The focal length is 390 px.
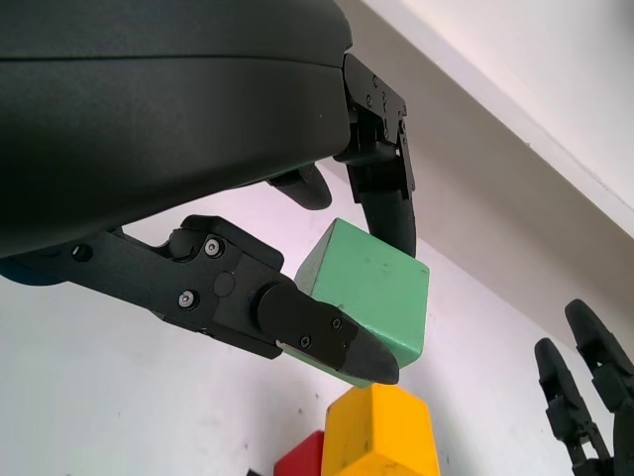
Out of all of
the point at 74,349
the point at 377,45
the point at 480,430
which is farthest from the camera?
the point at 377,45

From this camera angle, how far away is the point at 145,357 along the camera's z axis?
24.7 cm

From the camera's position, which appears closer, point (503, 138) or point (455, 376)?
point (455, 376)

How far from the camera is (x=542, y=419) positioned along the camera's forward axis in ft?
1.514

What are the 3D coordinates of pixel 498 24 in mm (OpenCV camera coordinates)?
(237, -274, 501)

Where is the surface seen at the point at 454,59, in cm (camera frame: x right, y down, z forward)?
(16.0, -20.3, 44.9)

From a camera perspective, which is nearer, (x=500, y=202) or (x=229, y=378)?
(x=229, y=378)

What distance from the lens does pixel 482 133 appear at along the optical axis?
598 mm

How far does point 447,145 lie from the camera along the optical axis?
0.617 meters

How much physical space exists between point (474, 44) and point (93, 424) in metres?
0.576

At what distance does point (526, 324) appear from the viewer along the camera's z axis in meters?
0.619

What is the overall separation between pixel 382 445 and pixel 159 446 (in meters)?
0.125

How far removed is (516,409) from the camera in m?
0.446

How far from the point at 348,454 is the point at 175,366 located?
4.99 inches

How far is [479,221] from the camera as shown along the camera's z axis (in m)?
0.685

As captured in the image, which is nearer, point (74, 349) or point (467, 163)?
point (74, 349)

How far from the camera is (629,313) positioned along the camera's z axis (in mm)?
736

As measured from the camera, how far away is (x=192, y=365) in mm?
263

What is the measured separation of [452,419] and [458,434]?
0.013 metres

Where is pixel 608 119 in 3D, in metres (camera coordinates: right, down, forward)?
(0.418, -0.164, 0.550)

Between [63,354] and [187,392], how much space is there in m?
0.075

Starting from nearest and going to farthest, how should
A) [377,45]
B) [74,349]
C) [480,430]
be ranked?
[74,349] → [480,430] → [377,45]

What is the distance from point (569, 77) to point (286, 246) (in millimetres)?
454
